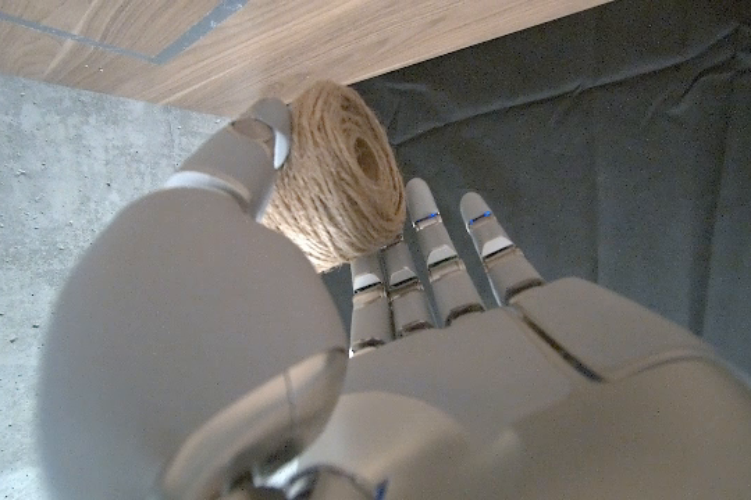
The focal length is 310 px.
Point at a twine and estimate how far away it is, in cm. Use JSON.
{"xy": [335, 209], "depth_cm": 11.3}
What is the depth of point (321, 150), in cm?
11.2
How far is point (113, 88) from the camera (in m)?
0.541
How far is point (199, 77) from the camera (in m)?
0.506
